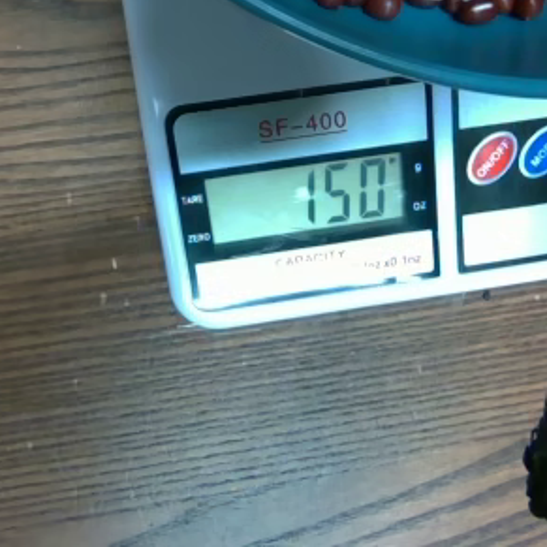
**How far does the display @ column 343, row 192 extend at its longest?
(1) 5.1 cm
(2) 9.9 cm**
1

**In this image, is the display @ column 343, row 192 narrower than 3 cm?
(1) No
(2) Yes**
2

